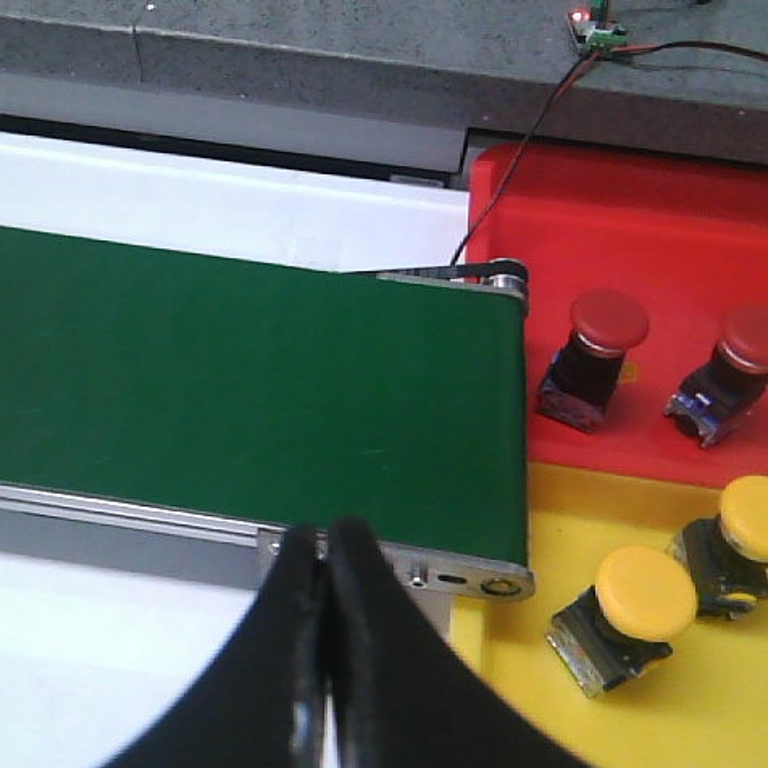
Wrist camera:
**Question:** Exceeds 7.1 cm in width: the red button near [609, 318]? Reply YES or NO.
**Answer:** NO

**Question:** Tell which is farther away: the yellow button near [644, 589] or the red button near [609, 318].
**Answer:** The red button

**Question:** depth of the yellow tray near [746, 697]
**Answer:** 34.9 cm

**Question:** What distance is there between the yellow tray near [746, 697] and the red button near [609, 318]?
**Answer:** 17.9 cm

